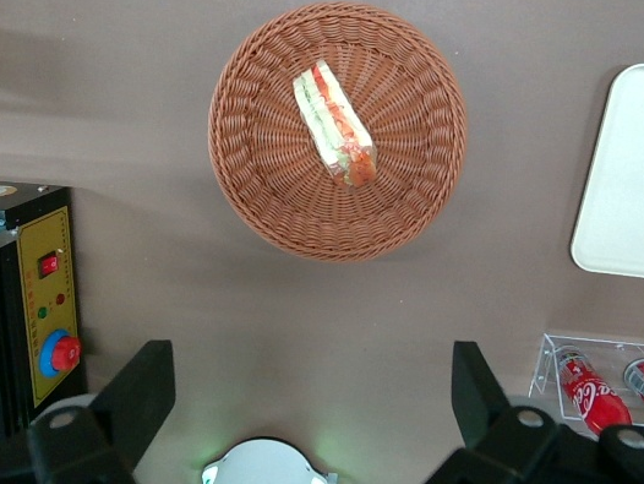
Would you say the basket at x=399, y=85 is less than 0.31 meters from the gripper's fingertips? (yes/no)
No
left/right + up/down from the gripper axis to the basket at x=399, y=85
Right by 0.071 meters, up by 0.116 meters
